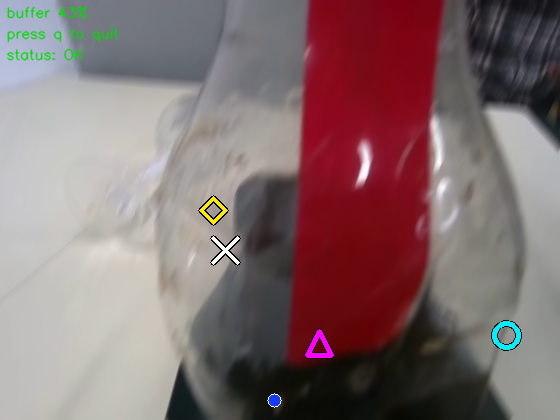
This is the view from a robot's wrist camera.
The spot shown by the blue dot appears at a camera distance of nine centimetres.
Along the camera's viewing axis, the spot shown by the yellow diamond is sixteen centimetres out.
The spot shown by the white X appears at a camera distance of fourteen centimetres.
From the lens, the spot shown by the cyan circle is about eighteen centimetres away.
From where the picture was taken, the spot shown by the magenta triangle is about eleven centimetres away.
